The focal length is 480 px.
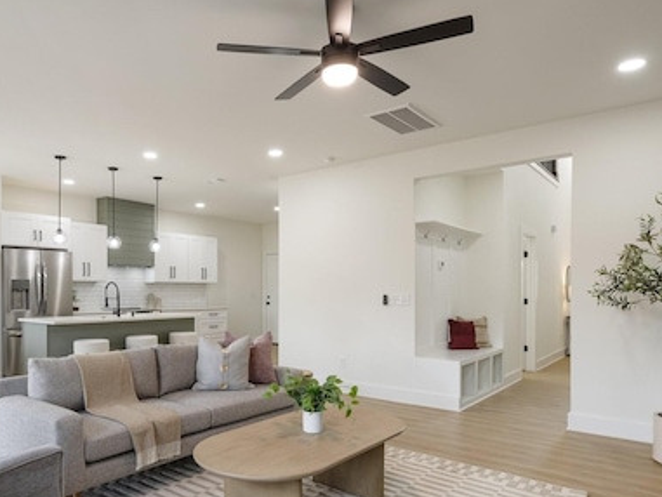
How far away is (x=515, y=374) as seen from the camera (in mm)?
6989

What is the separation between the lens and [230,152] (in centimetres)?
536

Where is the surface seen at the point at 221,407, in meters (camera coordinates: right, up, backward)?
(-0.80, -1.15, -3.27)

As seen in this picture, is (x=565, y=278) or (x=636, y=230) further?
(x=565, y=278)

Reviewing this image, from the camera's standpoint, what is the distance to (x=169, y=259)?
8.54 metres

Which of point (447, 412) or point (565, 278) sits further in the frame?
point (565, 278)

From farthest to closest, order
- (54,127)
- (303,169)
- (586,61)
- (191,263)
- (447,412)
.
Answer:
1. (191,263)
2. (303,169)
3. (447,412)
4. (54,127)
5. (586,61)

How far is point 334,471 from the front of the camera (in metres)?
2.98

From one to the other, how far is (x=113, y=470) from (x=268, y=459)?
1013 mm

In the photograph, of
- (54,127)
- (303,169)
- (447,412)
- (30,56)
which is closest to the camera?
(30,56)

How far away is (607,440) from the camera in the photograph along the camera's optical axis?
14.2 feet

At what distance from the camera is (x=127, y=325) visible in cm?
547

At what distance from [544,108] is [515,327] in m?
3.64

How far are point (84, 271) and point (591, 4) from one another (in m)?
6.81

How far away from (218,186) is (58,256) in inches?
101

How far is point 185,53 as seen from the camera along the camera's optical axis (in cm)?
313

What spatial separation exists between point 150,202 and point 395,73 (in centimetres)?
584

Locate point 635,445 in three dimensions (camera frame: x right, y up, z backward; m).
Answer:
(2.47, -1.66, -4.24)

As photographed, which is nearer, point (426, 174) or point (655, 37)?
point (655, 37)

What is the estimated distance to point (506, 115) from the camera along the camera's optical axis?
15.2 feet

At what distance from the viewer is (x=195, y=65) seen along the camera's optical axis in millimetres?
3297

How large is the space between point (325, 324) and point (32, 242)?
4.31 meters

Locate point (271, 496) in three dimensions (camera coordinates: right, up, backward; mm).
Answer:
(-303, -1249, -2271)
